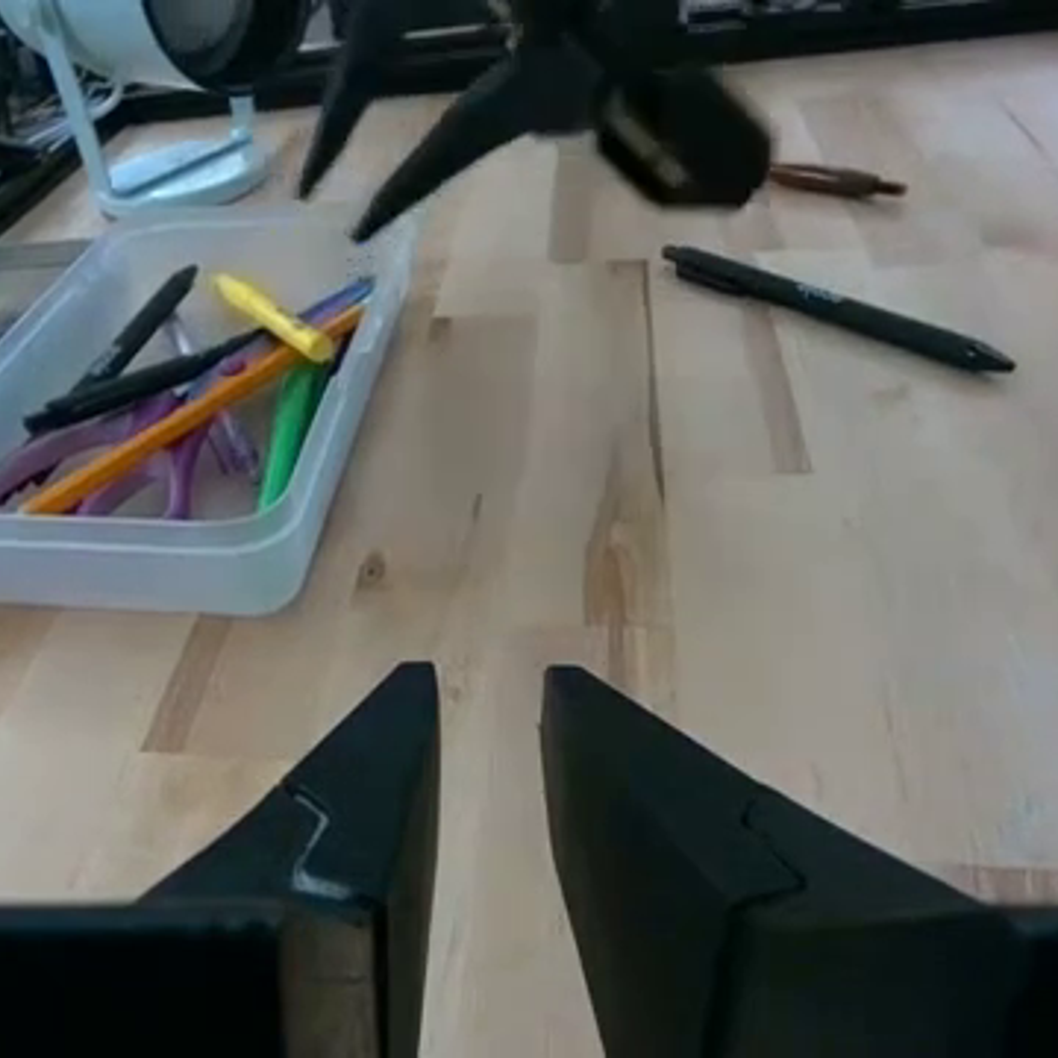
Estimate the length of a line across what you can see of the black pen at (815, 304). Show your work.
Real span ~ 13.8 cm
Edges: (661, 255), (1011, 367)
Apparent span = sqrt((1011 - 661)**2 + (367 - 255)**2) = 367 px
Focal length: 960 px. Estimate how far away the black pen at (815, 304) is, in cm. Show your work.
Distance from the camera = focal length * real span / apparent span = 960 * 13.8 / 367 = 36.1 cm
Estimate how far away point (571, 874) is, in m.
0.092
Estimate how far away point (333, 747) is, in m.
0.082
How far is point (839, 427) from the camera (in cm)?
30.0
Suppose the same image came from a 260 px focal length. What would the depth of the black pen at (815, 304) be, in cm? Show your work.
Distance from the camera = focal length * real span / apparent span = 260 * 13.8 / 367 = 9.8 cm
